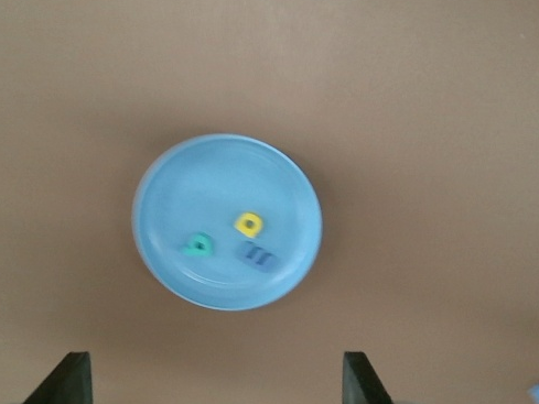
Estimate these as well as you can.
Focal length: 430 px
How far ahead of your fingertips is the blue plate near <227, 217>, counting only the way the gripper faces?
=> For the fingertips to be even with the blue plate near <227, 217>, the arm must advance 30.9cm.
